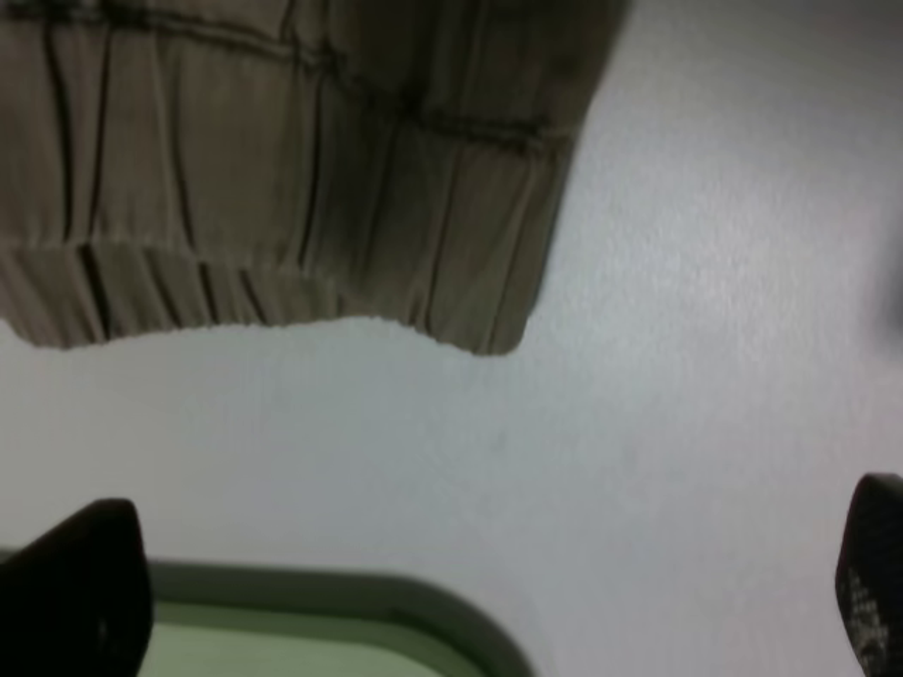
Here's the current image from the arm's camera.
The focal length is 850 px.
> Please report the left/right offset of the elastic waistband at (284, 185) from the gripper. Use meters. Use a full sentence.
The left-right offset of the elastic waistband at (284, 185) with respect to the end effector is 0.034 m to the left.
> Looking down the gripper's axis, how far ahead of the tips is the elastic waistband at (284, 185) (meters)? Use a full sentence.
The forward distance from the fingertips along the approach axis to the elastic waistband at (284, 185) is 0.050 m.
